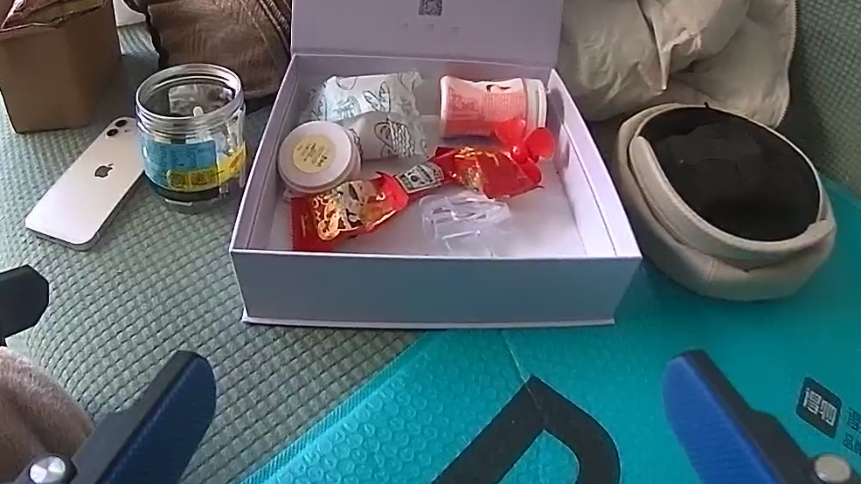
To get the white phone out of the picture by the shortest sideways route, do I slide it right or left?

left

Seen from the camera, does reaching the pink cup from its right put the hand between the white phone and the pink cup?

no

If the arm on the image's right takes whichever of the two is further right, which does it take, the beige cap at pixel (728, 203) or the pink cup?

the beige cap

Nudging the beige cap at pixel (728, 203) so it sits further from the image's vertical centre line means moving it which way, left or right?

right

